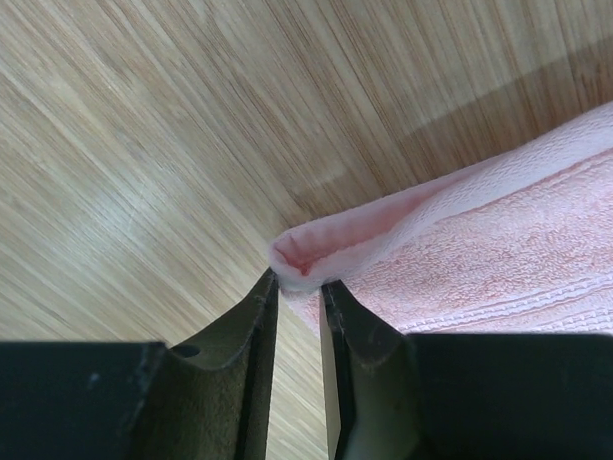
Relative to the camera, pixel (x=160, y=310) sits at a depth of 0.194 meters.
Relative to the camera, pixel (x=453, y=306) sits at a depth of 0.163 meters.
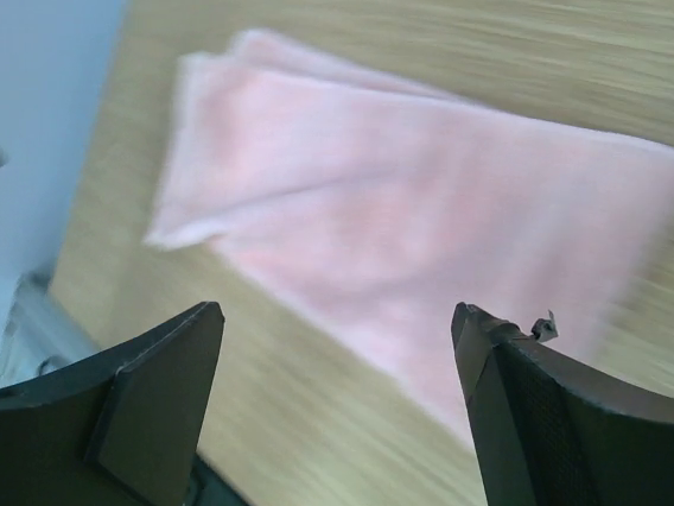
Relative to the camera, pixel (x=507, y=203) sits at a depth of 0.295 meters.
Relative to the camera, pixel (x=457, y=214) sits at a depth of 0.312 meters.
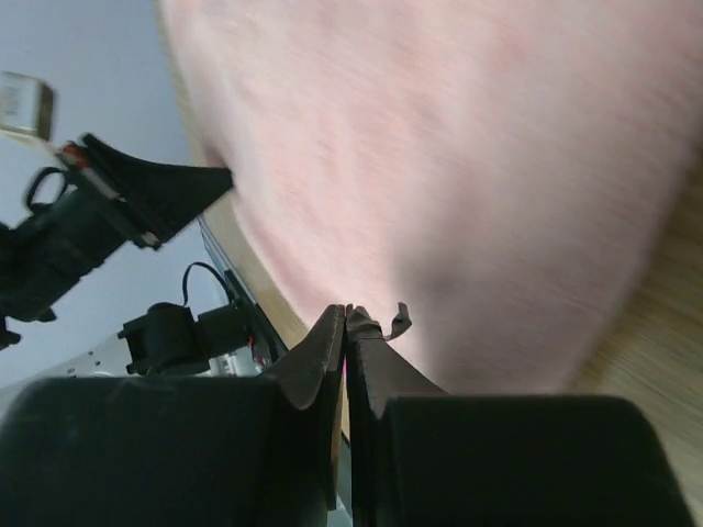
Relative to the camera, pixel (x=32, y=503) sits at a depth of 0.029 meters.
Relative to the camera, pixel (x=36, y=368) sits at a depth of 0.770 meters.
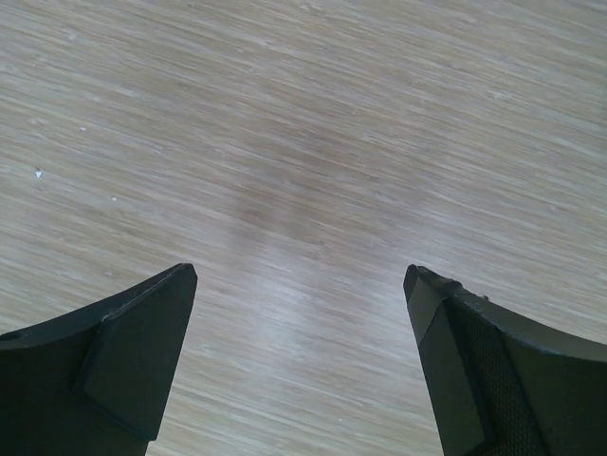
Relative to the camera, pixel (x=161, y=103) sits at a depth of 0.292 meters.
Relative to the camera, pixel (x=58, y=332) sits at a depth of 0.077 meters.
